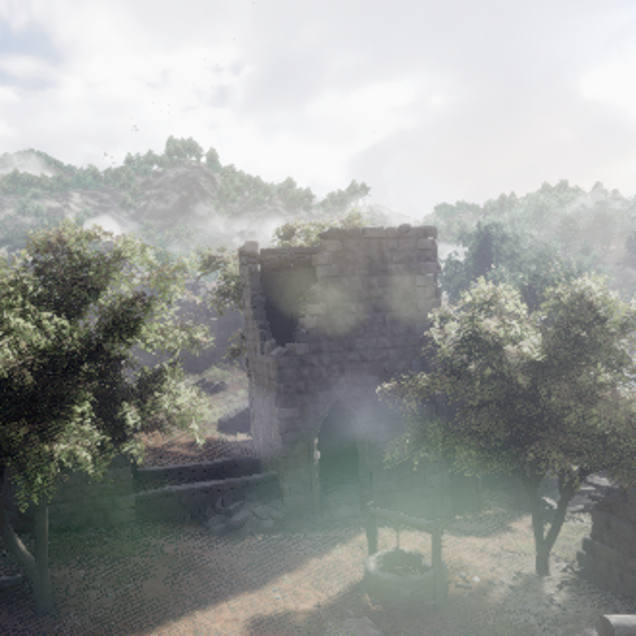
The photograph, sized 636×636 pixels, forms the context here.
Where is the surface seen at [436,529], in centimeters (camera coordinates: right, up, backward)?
(273, -490, -1379)

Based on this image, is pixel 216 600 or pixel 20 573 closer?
pixel 216 600

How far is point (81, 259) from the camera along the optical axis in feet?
46.1

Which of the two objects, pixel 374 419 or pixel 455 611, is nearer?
pixel 455 611

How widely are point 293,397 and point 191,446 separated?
11.3 meters

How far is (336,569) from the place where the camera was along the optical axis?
15.6 m

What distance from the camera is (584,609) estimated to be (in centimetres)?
1346

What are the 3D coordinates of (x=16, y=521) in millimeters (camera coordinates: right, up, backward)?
(-8716, -5977, -17921)

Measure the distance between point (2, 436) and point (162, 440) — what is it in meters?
19.5

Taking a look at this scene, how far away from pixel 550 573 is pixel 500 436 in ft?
15.1

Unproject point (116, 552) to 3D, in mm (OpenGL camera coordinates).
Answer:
(-5222, -6162, -15932)

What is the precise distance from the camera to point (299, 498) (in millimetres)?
20177

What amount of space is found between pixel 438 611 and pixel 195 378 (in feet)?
131

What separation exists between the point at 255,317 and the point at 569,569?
44.3 ft

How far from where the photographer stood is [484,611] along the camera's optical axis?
1356 cm

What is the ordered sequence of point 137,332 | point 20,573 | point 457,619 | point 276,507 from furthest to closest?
point 276,507, point 20,573, point 457,619, point 137,332

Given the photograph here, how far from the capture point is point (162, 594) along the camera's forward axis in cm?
1400

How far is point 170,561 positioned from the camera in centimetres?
1557

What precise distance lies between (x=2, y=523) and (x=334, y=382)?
10.7m

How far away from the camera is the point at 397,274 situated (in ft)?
69.8

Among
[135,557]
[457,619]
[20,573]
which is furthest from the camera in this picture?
[135,557]

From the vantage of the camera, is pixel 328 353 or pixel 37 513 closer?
pixel 37 513

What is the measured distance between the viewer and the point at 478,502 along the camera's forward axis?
2318 centimetres
